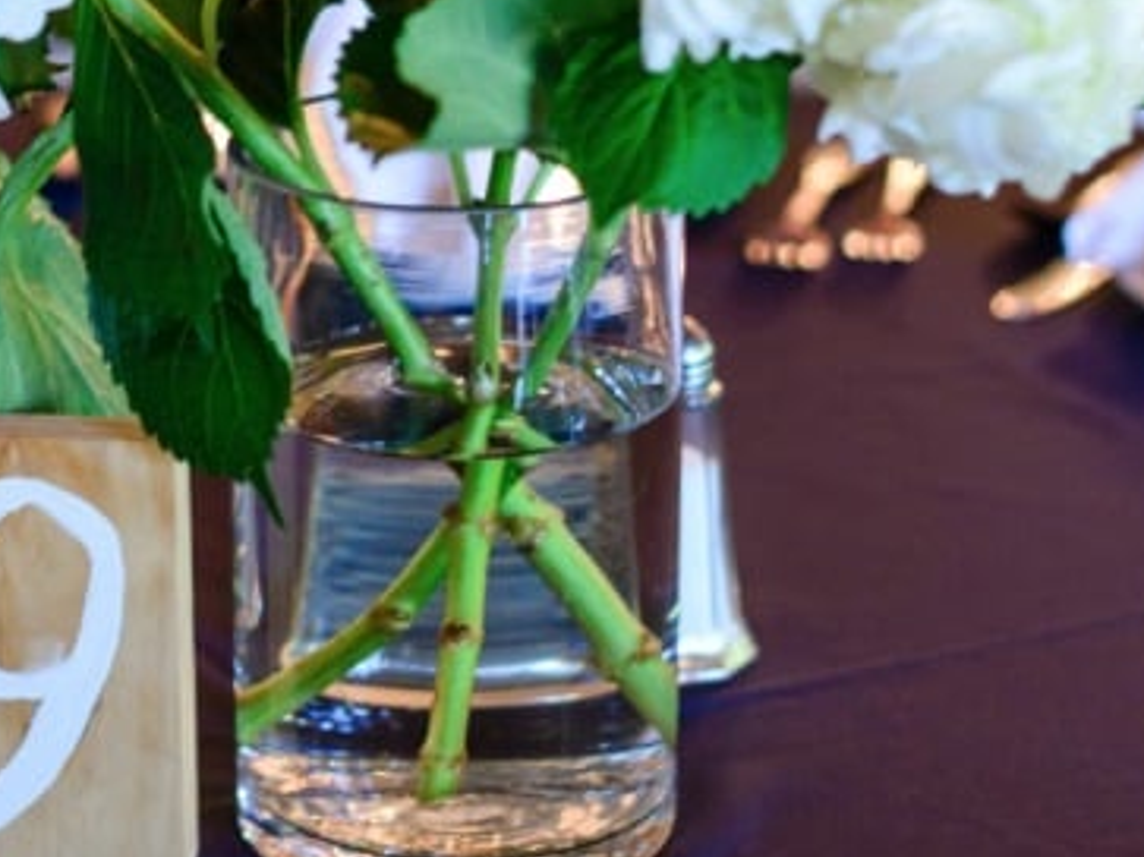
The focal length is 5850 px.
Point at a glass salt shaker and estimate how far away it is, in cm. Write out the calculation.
Pixel: (707, 530)
Edge pixels: (694, 319), (713, 682)
Size in pixels = √((713 - 694)² + (682 - 319)²) = 363 px
Actual size ≈ 9.6 cm
Depth = focal length · actual size / size in pixels = 5850 · 9.6 / 363 = 154.7 cm
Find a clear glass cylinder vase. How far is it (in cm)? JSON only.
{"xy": [461, 540], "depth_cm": 140.0}
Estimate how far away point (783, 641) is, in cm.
158.2
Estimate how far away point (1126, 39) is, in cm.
130.6
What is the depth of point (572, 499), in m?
1.411
